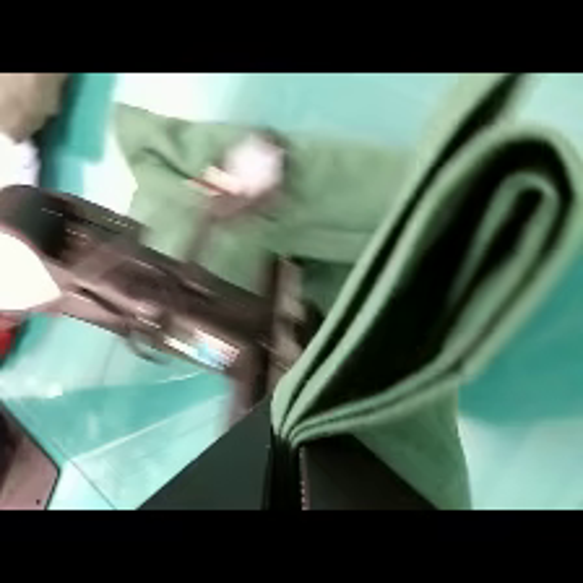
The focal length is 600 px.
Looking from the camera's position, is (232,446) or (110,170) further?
(110,170)

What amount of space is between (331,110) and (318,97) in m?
0.016

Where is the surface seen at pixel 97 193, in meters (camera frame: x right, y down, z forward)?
(-0.154, -0.129, 0.593)

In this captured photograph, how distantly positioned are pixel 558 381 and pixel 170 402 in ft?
1.058

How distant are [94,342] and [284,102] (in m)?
0.304

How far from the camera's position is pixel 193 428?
530mm

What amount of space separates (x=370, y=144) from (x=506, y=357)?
0.555ft

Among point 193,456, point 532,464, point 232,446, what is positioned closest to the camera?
point 232,446

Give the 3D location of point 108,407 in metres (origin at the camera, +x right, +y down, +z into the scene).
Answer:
(-0.145, 0.084, 0.599)

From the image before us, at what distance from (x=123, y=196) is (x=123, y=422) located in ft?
0.722

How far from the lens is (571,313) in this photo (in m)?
0.349

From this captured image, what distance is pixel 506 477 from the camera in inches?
14.81

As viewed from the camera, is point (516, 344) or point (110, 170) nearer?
point (516, 344)

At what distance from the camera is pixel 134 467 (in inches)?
22.81

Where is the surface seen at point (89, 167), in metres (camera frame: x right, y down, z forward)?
(-0.164, -0.157, 0.600)

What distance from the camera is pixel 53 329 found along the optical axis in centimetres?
64.8

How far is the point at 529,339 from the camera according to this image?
1.191ft

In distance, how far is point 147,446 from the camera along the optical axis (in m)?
0.567

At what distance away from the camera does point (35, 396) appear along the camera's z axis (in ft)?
2.211

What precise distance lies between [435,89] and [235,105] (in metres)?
0.168

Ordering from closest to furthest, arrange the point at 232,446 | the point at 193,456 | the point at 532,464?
the point at 232,446 < the point at 532,464 < the point at 193,456

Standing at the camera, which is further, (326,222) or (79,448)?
(79,448)

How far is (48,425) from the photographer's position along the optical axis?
2.170 feet
